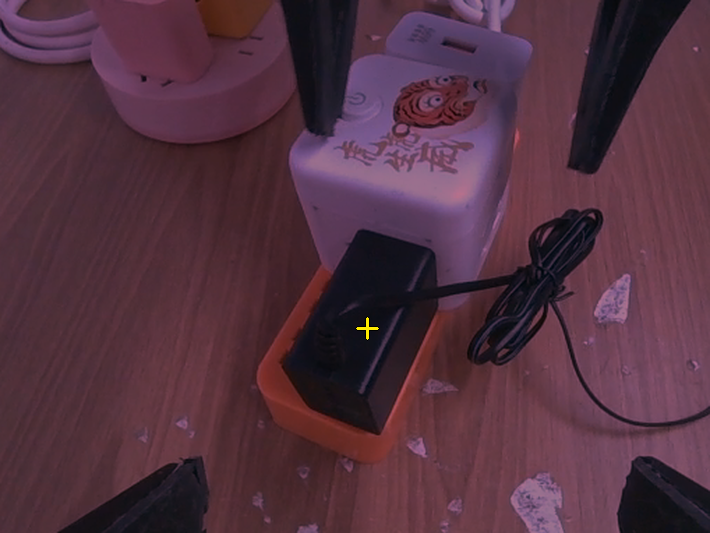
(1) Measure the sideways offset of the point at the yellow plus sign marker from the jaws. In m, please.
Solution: My estimate is 0.011 m left.
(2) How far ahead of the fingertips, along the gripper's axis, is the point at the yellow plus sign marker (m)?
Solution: It's 0.058 m.
